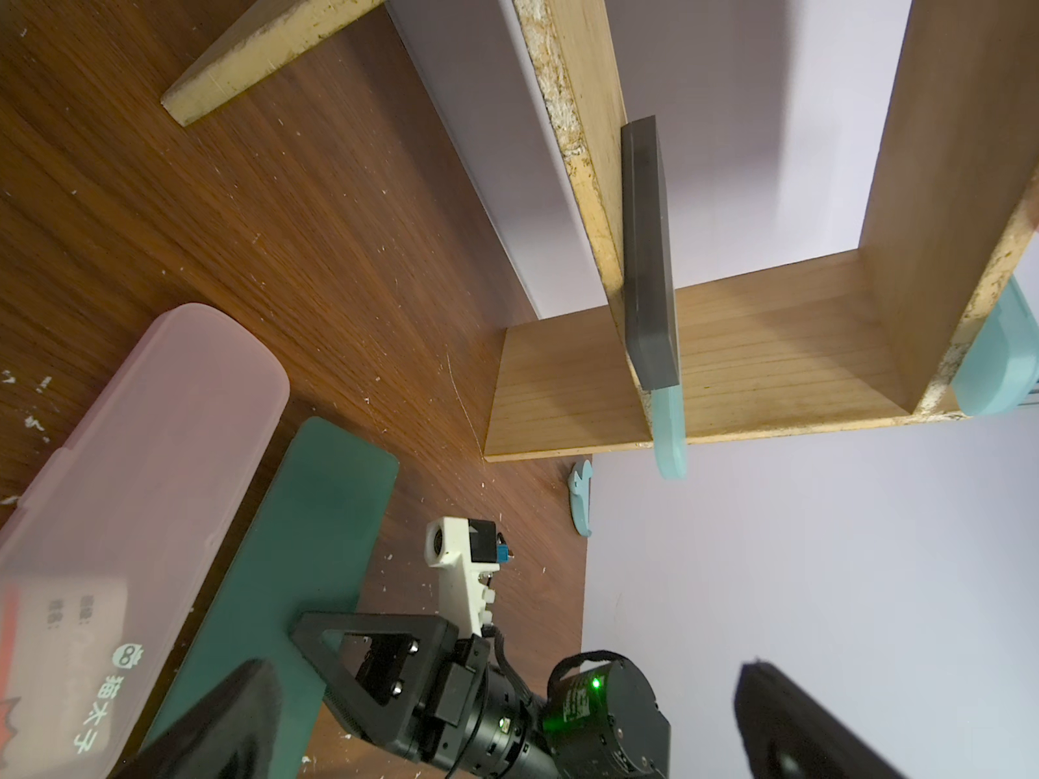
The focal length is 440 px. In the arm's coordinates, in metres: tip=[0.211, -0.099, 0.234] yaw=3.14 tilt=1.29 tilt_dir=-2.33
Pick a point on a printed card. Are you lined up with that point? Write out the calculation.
Printed card: at (59, 634)
Spot straight below the gripper: (44, 630)
Gap right in the image ≈ 0.004 m
Gap up in the image ≈ -0.002 m
Image right, in the arm's axes = (cos(yaw), sin(yaw)) = (cos(3.14), sin(3.14)) = (-1.000, 0.002)
Image up, in the arm's axes = (-sin(yaw), cos(yaw)) = (-0.002, -1.000)
Move = gap right * image right + gap up * image up = 0.004 * (-1.000, 0.002) + (-0.002) * (-0.002, -1.000) = (-0.004, 0.002) m
Target = tip + move = (0.211, -0.099) + (-0.004, 0.002) = (0.207, -0.097) m
Length of the move = sqrt((-0.004)^2 + 0.002^2) = 0.004 m
Lined up (within 0.02 m)? 0.004 < 0.02, so yes
